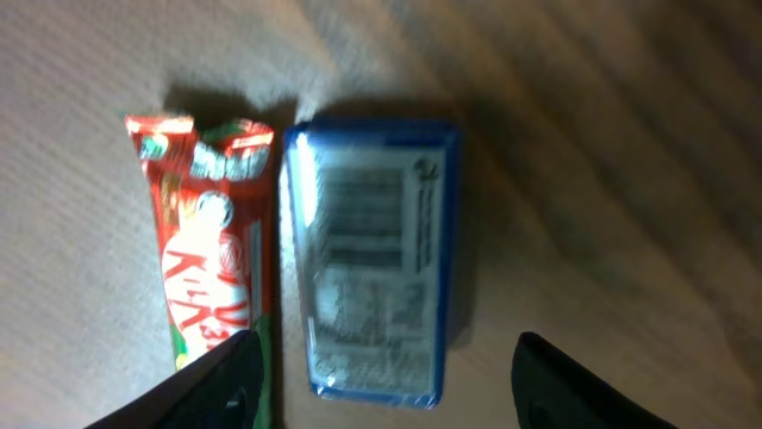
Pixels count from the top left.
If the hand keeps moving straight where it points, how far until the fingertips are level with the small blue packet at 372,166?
0.009 metres.
